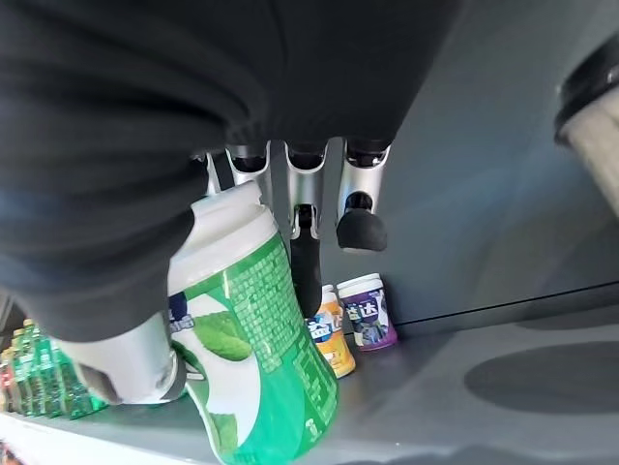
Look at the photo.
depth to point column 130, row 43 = 4.4 cm
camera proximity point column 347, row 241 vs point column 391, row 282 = Point column 347, row 241
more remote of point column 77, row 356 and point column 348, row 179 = Point column 348, row 179
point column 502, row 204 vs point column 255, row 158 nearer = Point column 255, row 158
